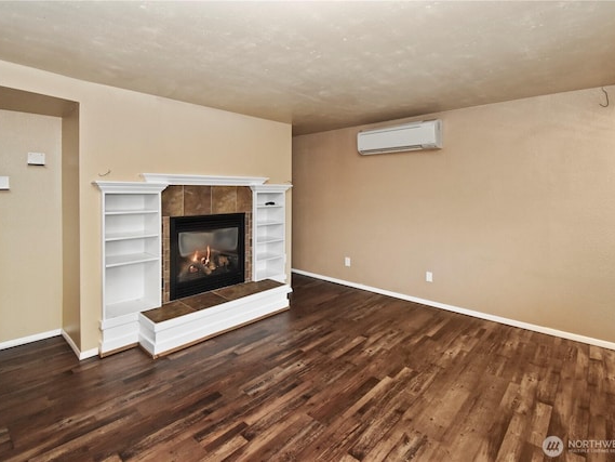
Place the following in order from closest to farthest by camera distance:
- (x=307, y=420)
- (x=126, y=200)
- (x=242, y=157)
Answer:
(x=307, y=420), (x=126, y=200), (x=242, y=157)

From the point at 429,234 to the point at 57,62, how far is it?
13.5 feet

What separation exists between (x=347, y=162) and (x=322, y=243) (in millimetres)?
1384

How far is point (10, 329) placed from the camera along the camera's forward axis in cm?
304

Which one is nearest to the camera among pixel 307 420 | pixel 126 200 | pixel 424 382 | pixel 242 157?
pixel 307 420

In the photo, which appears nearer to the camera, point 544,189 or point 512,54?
point 512,54

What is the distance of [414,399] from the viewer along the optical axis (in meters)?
2.41

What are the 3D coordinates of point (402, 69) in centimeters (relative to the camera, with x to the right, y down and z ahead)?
(75, -128, 269)

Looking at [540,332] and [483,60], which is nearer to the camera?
[483,60]

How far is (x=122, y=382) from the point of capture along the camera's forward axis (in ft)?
8.30

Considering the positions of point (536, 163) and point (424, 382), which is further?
point (536, 163)

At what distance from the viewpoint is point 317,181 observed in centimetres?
557

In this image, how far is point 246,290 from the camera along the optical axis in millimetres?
3914

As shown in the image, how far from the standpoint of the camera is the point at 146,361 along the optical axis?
2.85 meters

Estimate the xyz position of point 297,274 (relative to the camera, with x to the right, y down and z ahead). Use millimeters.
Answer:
(-184, 769, 5950)

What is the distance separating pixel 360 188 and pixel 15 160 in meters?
4.01

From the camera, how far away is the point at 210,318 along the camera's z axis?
11.0 ft

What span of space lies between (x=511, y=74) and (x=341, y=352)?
2.79 meters

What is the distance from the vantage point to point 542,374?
277cm

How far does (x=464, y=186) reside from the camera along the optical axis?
13.2ft

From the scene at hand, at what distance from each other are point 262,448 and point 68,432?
1.20m

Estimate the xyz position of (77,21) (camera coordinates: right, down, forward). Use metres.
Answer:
(-1.29, -1.17, 1.83)

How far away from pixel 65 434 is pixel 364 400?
1.91 m
